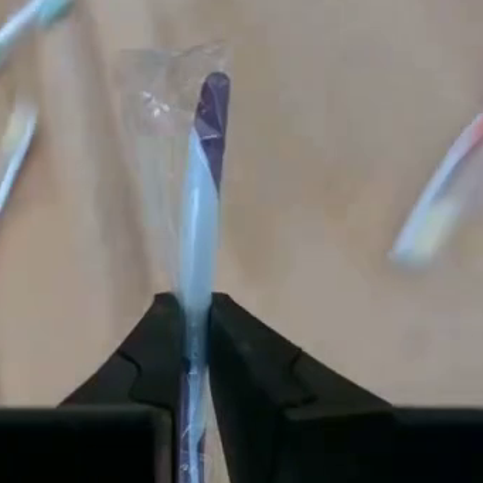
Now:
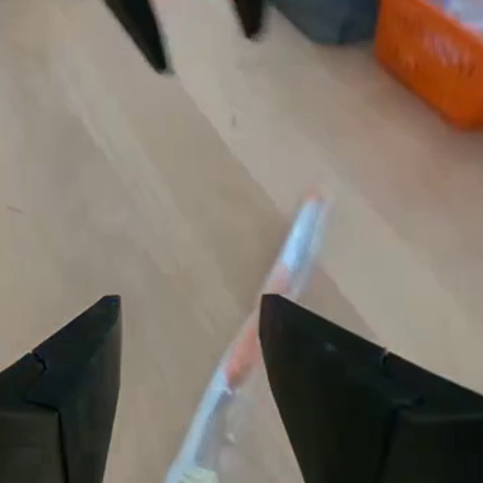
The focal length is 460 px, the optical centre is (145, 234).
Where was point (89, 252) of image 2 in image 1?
[338, 50]
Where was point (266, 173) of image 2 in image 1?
out of view
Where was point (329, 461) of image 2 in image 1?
on the gripper
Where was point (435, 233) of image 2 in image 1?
out of view
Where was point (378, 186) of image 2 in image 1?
out of view
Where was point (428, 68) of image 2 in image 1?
out of view
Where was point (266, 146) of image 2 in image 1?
out of view
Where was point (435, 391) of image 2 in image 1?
on the gripper
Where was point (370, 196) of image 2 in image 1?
out of view
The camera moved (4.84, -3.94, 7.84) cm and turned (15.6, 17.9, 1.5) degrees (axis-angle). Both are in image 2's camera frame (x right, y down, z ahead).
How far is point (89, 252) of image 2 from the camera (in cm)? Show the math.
In image 1: (338, 50)
Lens distortion: small
Corrected for the turn = (338, 50) rotated by (-15.6, -17.9, -1.5) degrees = (174, 190)
Disparity in x = 174 - 89 = 85 px
Pixels from centre = 174 - 145 = 29 px
Depth = (focal length * move right - pixels from centre * move ahead) / disparity = (460 * 4.84 - 29 * 7.84) / 85 = (2226.4 - 227.36) / 85 = 1999.04 / 85 = 23.5 cm
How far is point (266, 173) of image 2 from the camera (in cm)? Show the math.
In image 1: out of view, so can't triangulate
Estimated depth ~ 26.5 cm
